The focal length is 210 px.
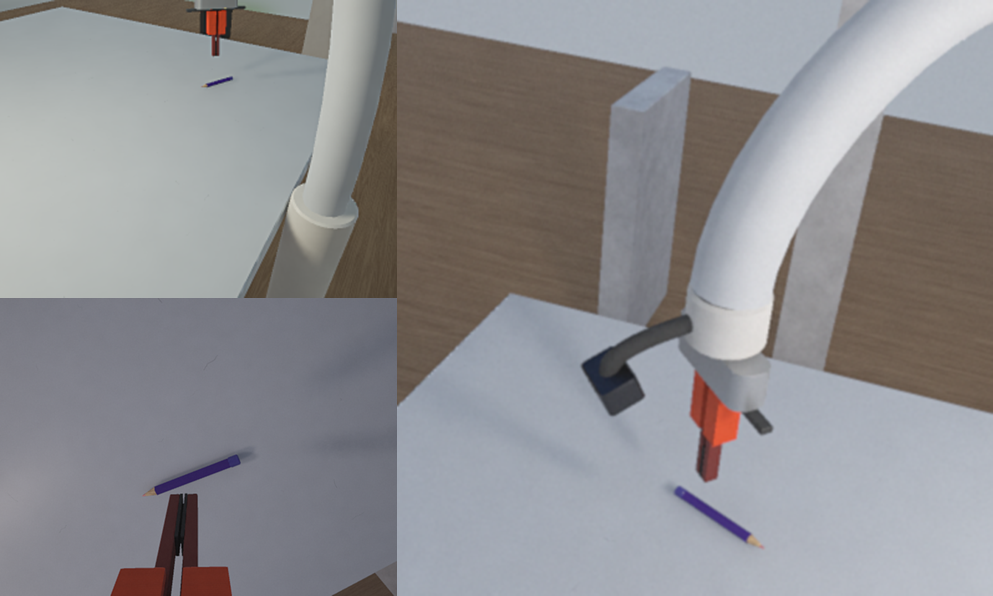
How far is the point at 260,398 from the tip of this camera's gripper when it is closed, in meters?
0.101

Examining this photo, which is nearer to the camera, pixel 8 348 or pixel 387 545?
pixel 8 348

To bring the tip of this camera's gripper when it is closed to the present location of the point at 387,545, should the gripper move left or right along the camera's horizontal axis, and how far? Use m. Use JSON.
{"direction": "right", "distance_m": 0.230}

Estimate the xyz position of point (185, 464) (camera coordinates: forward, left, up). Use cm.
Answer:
(18.9, 1.2, -1.6)

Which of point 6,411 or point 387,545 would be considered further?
point 387,545

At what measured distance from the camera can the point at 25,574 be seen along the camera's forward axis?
0.804ft

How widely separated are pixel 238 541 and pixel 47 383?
23.5 centimetres

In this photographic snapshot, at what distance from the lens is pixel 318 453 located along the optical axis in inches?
7.37

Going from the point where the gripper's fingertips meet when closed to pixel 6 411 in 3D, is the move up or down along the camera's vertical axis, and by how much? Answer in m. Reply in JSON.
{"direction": "up", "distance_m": 0.062}

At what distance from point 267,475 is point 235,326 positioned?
129 mm

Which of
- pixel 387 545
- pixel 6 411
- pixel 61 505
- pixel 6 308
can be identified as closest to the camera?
pixel 6 308

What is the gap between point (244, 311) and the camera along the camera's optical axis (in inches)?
5.51

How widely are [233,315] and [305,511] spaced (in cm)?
19.7

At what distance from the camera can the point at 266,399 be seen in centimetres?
16.6

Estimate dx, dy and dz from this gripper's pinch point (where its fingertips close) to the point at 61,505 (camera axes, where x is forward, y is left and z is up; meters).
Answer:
(0.078, 0.127, -0.024)

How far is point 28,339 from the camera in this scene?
14.4 cm

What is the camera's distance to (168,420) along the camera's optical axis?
17.1 cm

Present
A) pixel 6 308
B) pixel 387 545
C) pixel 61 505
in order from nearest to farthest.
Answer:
pixel 6 308 < pixel 61 505 < pixel 387 545

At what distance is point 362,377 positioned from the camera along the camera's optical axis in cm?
16.0

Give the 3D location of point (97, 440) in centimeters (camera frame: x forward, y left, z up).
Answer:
(17.6, 8.7, 0.6)

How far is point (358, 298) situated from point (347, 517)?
201 millimetres

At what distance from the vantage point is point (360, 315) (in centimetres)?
14.3

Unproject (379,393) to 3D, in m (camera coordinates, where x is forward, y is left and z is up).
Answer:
(0.166, -0.146, 0.043)

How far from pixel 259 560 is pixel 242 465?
0.135 meters

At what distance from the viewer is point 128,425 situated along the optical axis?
0.171 metres

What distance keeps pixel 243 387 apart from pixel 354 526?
203 millimetres
